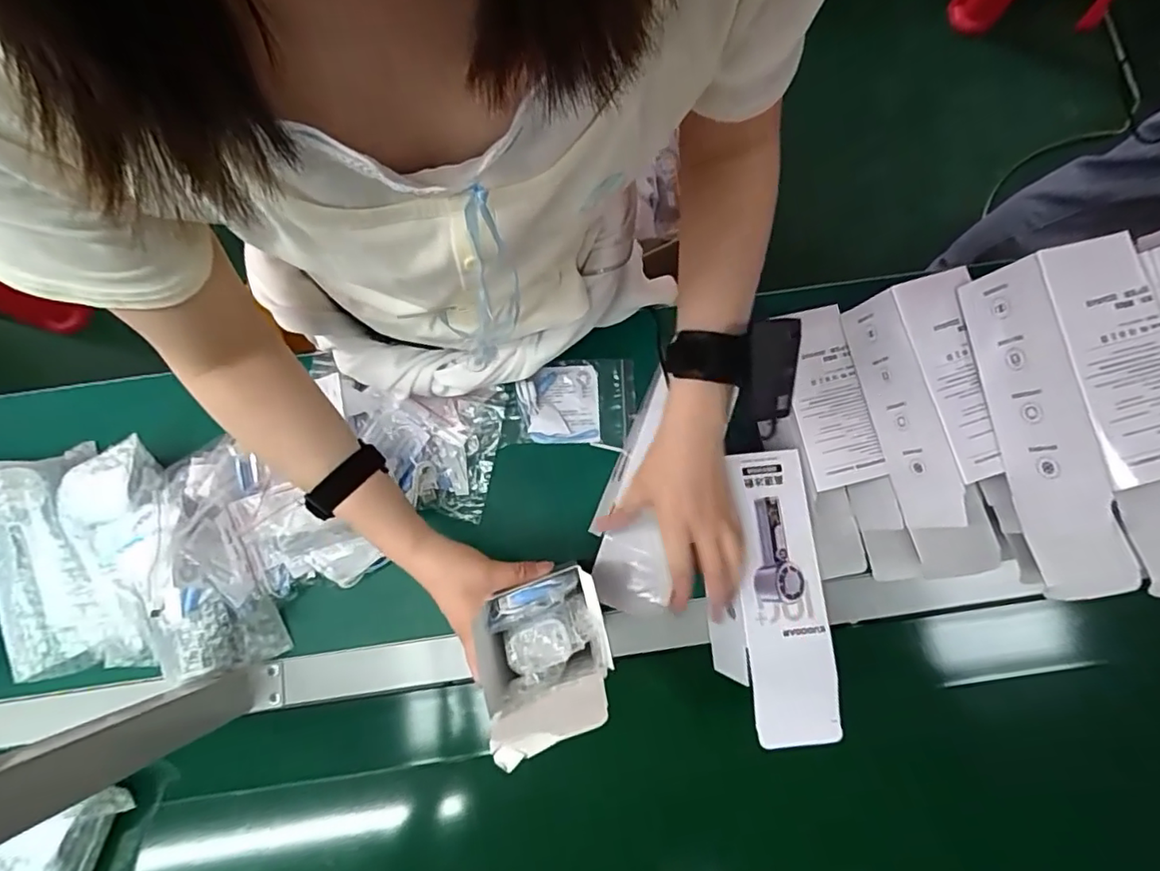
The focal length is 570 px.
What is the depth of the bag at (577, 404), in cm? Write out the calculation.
Opposite edges: (506, 408), (636, 408)
Physical span ≈ 13.3 cm
Span in the image = 636 - 506 = 130 px
Distance = focal length · physical span / span in the image = 570 · 13.3 / 130 = 58.3 cm
